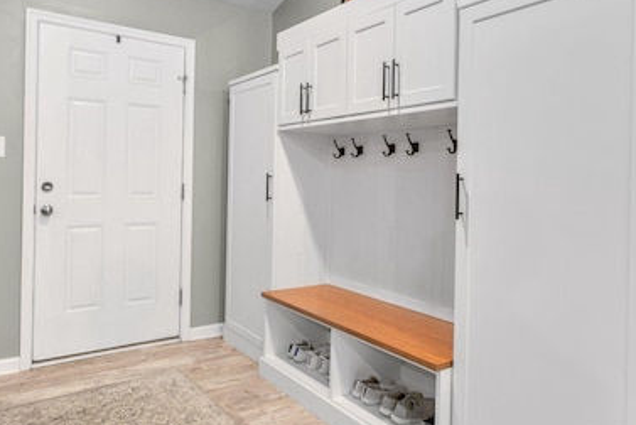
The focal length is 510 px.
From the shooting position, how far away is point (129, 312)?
3.32 metres

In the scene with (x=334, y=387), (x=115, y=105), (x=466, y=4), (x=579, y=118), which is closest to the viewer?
(x=579, y=118)

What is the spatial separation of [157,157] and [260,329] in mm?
1309

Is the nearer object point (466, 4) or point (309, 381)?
point (466, 4)

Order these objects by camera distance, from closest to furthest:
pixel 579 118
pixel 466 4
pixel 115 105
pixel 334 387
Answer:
1. pixel 579 118
2. pixel 466 4
3. pixel 334 387
4. pixel 115 105

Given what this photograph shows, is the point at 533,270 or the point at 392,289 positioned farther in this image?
the point at 392,289

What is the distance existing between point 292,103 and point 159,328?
5.86 ft

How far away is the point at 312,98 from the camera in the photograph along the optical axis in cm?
263

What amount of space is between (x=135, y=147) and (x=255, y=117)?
2.65 ft

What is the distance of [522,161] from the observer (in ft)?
5.45

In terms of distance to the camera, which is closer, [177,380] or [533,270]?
[533,270]

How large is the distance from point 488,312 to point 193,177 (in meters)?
2.32

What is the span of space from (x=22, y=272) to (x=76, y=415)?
3.27ft

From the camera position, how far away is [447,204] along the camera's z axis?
2467 millimetres

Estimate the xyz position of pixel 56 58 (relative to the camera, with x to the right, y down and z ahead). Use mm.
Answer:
(-1560, -922, 2921)

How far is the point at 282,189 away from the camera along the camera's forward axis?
9.93ft

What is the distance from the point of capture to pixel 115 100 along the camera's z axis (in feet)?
10.3

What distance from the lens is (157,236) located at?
3389 mm

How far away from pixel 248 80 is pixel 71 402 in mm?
2097

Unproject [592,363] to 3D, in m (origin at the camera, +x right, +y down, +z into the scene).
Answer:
(0.77, 0.42, 1.52)

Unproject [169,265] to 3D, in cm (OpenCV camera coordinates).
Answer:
(-102, 36, 346)

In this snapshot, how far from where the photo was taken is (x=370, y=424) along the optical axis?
2234mm

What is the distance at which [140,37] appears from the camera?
3.21 m
